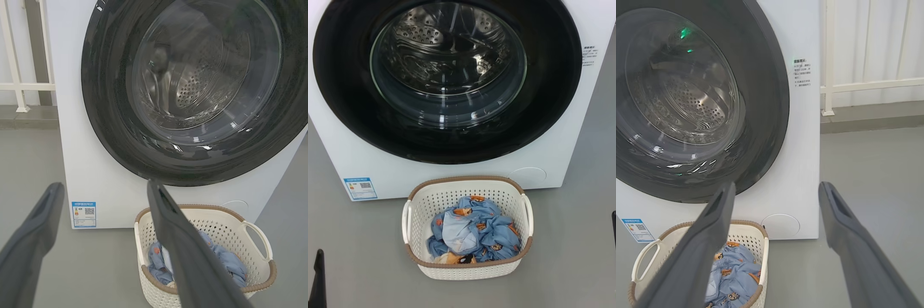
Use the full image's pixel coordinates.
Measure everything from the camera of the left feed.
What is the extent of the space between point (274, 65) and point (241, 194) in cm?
33.6

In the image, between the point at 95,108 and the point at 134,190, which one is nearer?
the point at 95,108

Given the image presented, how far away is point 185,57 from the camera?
1.460 feet

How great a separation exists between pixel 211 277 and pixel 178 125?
0.460 meters

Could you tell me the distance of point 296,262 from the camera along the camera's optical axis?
652 millimetres

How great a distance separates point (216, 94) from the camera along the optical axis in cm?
50.6

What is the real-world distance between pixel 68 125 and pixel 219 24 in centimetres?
34.5

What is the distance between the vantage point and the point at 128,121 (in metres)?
0.433

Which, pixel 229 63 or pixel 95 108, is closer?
pixel 95 108

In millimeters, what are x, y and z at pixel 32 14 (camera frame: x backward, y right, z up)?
(-900, -570, 673)

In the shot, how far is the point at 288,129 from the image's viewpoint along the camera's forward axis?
1.627 feet

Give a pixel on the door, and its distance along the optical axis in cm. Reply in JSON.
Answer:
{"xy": [116, 128], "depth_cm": 41.9}

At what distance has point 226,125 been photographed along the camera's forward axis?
0.527 metres

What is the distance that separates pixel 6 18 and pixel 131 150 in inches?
38.73

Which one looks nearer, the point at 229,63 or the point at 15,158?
the point at 229,63

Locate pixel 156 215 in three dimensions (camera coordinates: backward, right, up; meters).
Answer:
(-0.096, 0.001, -0.027)

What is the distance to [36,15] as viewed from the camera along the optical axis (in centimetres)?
90.6

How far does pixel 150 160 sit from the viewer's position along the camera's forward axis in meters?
0.474
